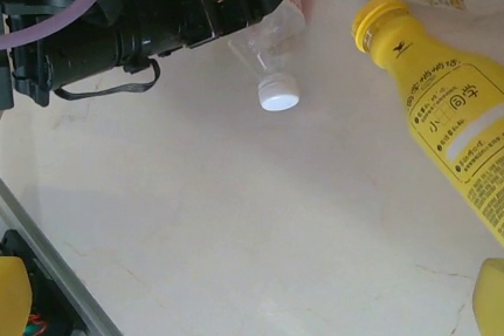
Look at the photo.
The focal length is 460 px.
Left or right of the gripper: the white cap located at x=280, y=92? Answer in a sentence. Pretty sure it's right.
How far past the fingertips, in the pointing direction, is the white cap located at x=280, y=92? Answer in inches. A rough figure will do. Tell me briefly. 10 in forward.
